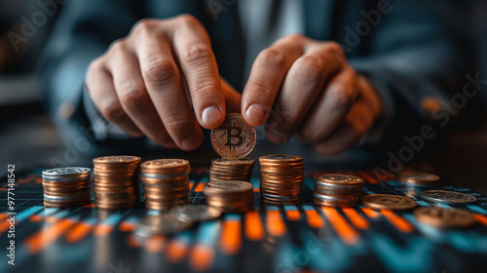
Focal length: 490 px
How far is the spot at pixel (72, 180) from me, looking through this camera? Round it. Reply in plain English.
=> 13 inches, roughly.
How far back from the lens is the gold coin at pixel (444, 217)? Round it. Reply in plain English.
=> Roughly 11 inches from the viewpoint.
Find out if the spot at pixel (259, 93) is farther than 30 inches from the camera
Return a boolean.
=> false
Which one is farther, camera-wise: the silver coin at pixel (163, 224) or the stack of coins at pixel (116, 181)? Reply in plain English.
=> Looks like the stack of coins.
What is the distance between the camera and the gold bitcoin coin at pixel (389, 202)? Round it. Reply in plain English.
=> It's roughly 13 inches from the lens.
Depth estimate for the spot at pixel (223, 209), please. Round it. Reply in plain English.
=> Roughly 12 inches from the viewpoint.
Looking at this photo, what's the depth of the spot at pixel (274, 133)? Round it. Reply in plain English.
=> The camera is 15 inches from the spot at pixel (274, 133).
